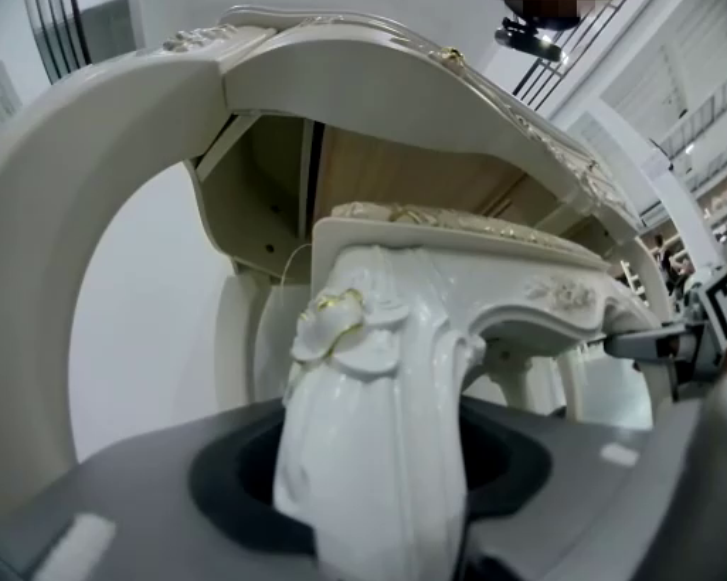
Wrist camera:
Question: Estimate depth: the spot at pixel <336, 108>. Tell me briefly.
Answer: Roughly 10.9 cm.

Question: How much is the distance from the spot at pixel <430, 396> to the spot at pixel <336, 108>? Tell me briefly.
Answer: Estimated: 16.1 cm.

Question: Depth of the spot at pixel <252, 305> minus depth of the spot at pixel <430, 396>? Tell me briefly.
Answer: The spot at pixel <252, 305> is 26.2 cm farther back.

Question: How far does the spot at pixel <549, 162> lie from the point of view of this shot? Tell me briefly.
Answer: Close to 17.0 cm.

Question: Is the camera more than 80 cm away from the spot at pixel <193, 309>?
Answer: Nope.

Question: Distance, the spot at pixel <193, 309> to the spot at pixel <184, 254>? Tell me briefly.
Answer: My estimate is 13.2 cm.

